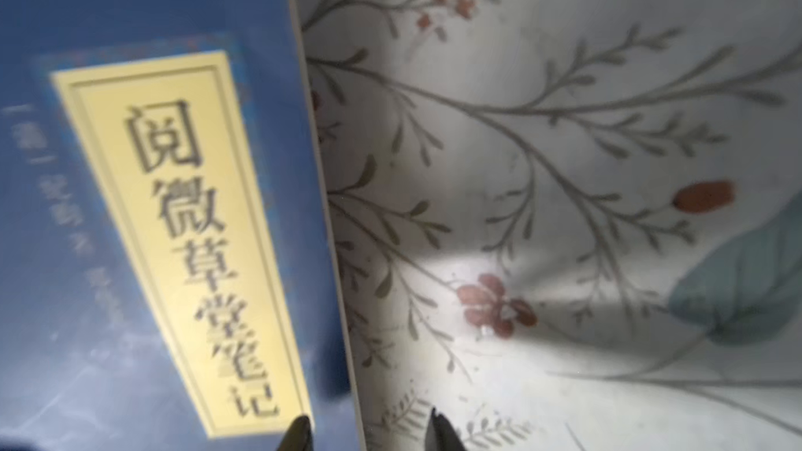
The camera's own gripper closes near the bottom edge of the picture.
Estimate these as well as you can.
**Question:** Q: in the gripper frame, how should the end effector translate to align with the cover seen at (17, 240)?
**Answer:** Left: 7.7 cm, up: 4.7 cm.

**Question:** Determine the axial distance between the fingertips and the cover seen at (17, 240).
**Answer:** 0.9 cm.

